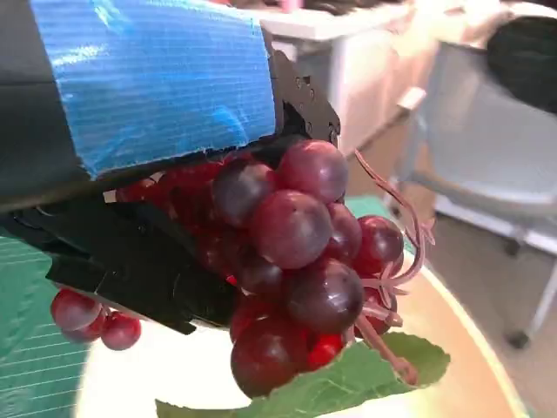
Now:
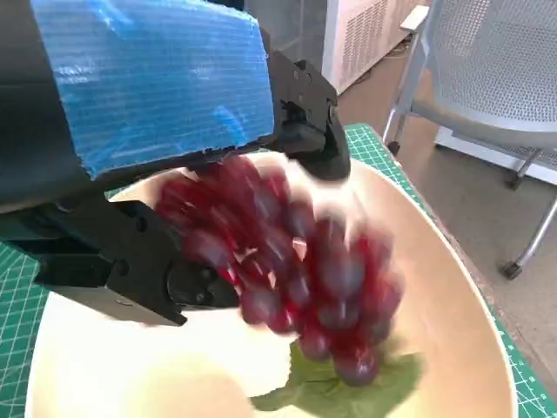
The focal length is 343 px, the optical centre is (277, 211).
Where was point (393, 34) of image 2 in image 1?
[390, 110]
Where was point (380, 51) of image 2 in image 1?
[378, 124]
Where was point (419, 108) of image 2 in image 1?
[418, 177]
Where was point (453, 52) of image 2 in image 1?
[448, 129]
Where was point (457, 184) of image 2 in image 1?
[458, 250]
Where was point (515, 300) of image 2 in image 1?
[528, 375]
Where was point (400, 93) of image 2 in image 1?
[400, 163]
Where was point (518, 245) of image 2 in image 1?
[524, 314]
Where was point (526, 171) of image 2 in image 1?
[526, 241]
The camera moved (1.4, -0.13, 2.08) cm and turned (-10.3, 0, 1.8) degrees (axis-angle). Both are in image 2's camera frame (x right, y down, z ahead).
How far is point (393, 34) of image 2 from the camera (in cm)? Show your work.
In image 1: (390, 110)
Lens distortion: small
With the camera's turn undone = (390, 110) rotated by (10.3, 0, -1.8) degrees = (394, 35)
Shift in x = 394 - 393 = 1 px, too small to triangulate
Depth: about 208.5 cm
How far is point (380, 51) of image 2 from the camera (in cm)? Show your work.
In image 1: (378, 124)
Lens distortion: small
With the camera's turn undone = (378, 124) rotated by (10.3, 0, -1.8) degrees = (381, 51)
Shift in x = 381 - 380 = 1 px, too small to triangulate
Depth: about 205.2 cm
